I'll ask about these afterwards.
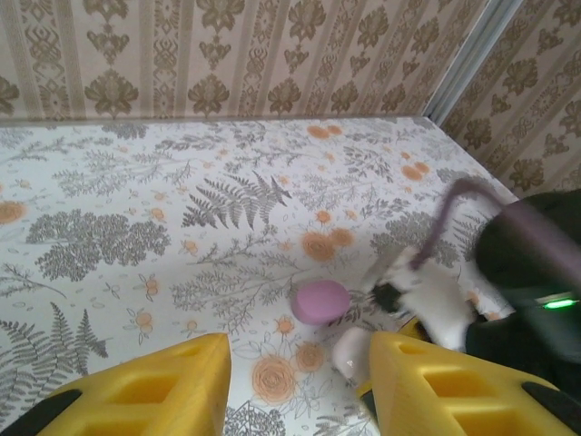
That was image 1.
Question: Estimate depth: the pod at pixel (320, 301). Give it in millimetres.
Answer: ~356 millimetres

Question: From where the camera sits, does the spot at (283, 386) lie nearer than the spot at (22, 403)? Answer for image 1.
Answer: No

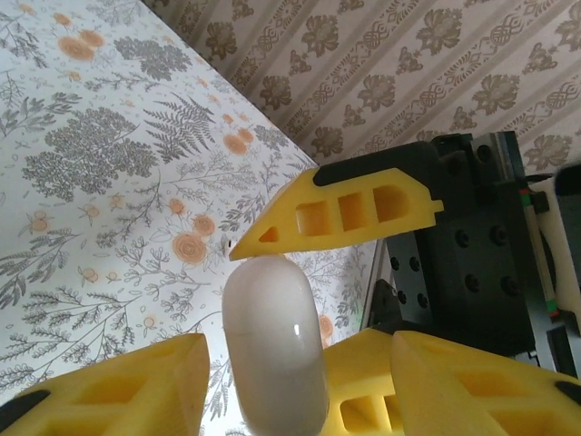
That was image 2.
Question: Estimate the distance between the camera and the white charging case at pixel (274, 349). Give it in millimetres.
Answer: ~90 millimetres

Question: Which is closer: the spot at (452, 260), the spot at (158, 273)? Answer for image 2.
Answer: The spot at (452, 260)

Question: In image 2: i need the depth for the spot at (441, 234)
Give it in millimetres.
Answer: ~135 millimetres

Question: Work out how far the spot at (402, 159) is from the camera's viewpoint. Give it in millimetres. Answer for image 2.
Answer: ~107 millimetres

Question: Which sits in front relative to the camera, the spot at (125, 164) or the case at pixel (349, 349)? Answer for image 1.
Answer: The case at pixel (349, 349)

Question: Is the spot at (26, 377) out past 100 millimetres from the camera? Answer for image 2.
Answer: Yes

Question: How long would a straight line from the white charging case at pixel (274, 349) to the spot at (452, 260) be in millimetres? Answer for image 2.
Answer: ~79 millimetres

